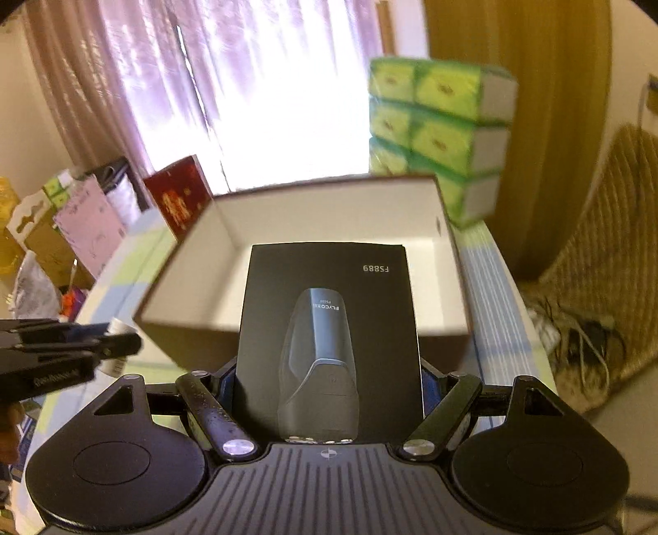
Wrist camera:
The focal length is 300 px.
Give a pixel on the black carton, and its distance along the optical axis in centimeters.

(x=329, y=329), 11cm

Is the surface at (x=226, y=156) at less than 300cm from the camera?

Yes

What's the depth to the surface at (x=237, y=68) (centimeters)? A rough figure will do.

111

